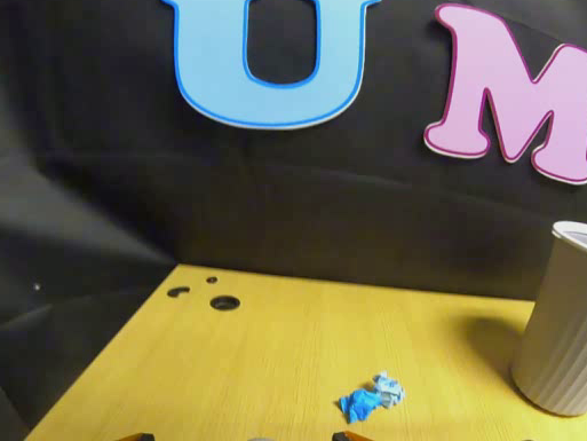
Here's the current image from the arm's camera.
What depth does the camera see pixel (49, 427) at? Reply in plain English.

Pixel (49, 427) appears at a camera distance of 28.4 cm.

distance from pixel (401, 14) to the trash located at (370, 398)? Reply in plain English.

A string stretched from pixel (401, 14) to the trash located at (370, 398) would measure 64.2 cm.

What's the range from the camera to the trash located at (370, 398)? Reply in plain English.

In this image, the depth of the trash located at (370, 398) is roughly 38.7 cm.

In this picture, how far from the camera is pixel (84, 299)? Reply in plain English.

Pixel (84, 299) sits 69.1 cm from the camera.

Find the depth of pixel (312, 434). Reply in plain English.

From where the picture was taken, pixel (312, 434) is about 34.7 cm away.

